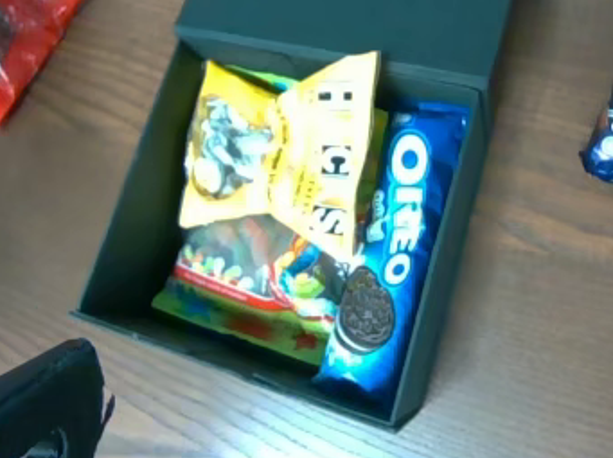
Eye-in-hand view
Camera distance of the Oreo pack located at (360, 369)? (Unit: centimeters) Approx. 31.1 centimeters
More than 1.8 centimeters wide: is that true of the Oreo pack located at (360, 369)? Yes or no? Yes
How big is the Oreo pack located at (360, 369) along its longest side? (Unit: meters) Approx. 0.169 meters
